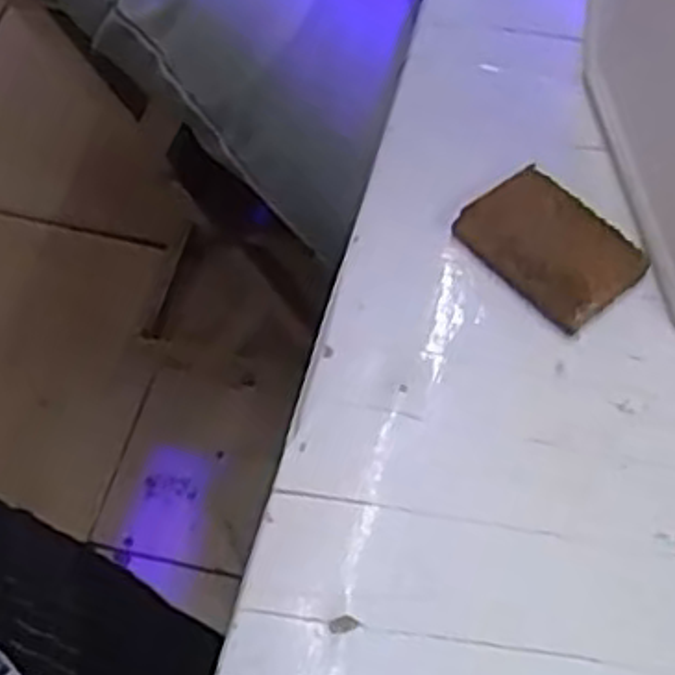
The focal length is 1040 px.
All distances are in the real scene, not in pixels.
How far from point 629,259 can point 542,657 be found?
16.7 centimetres

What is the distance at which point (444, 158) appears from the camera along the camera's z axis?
464mm

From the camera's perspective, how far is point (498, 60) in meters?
0.501

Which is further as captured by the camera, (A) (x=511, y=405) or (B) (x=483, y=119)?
(B) (x=483, y=119)

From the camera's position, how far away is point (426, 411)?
40.0cm

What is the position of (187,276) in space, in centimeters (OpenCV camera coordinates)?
(-18.9, -7.7, 138.7)

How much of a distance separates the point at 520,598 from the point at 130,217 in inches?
44.33

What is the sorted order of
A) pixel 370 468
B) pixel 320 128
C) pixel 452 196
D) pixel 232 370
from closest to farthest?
pixel 370 468 < pixel 452 196 < pixel 320 128 < pixel 232 370

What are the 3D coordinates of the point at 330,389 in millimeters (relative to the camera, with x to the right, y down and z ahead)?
(-2, 21, 407)

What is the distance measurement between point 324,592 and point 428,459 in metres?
0.063

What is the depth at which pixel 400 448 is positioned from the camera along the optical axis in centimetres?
39.3

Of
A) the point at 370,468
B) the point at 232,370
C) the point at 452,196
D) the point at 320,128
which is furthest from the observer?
the point at 232,370

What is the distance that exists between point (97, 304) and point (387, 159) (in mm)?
1051

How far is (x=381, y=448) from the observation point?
393 mm

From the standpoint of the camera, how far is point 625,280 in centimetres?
42.0

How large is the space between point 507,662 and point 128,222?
1.140m

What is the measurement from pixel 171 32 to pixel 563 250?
340 mm

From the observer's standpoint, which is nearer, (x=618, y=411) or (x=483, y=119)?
(x=618, y=411)

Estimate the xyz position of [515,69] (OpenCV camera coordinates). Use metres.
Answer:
(0.086, -0.127, 0.497)

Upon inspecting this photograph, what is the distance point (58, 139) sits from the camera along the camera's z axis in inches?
56.26

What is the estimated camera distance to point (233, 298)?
1335 millimetres

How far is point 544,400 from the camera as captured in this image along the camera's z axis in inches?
15.71

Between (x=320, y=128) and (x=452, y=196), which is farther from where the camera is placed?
(x=320, y=128)
